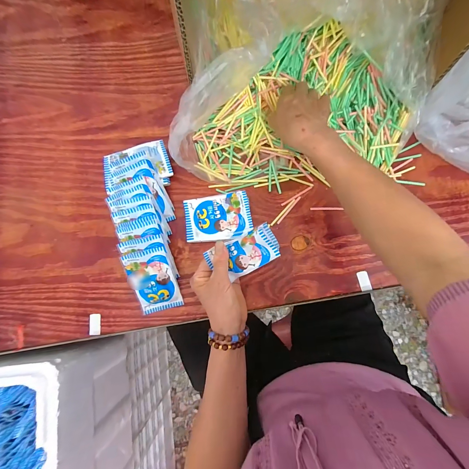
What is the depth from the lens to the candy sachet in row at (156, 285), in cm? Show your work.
Opposite edges: (143, 250), (162, 310)
Physical size parallel to the image plane ≈ 9.8 cm
Size in the image = √((162 - 143)² + (310 - 250)²) = 63 px
Focal length ≈ 240 px
Distance from the camera = focal length × physical size / size in the image = 240 × 9.8 / 63 = 37.3 cm
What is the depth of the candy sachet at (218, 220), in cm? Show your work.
Opposite edges: (185, 224), (250, 212)
Physical size parallel to the image plane ≈ 11.1 cm
Size in the image = √((250 - 185)² + (224 - 212)²) = 66 px
Distance from the camera = focal length × physical size / size in the image = 240 × 11.1 / 66 = 40.4 cm
